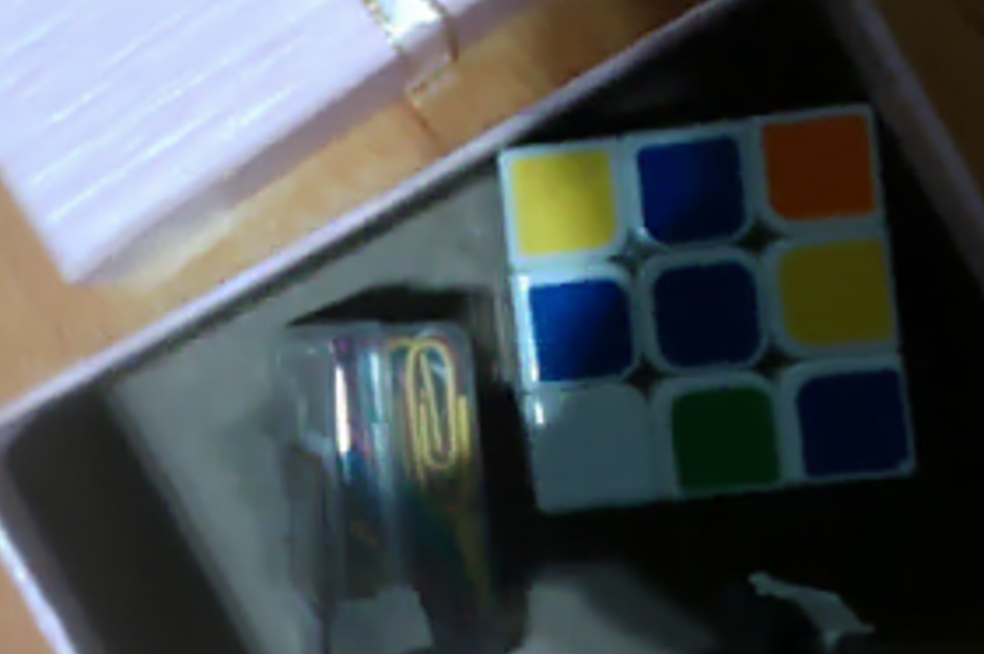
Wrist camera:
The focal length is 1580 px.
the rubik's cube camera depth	0.23 meters
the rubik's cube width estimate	0.05 meters
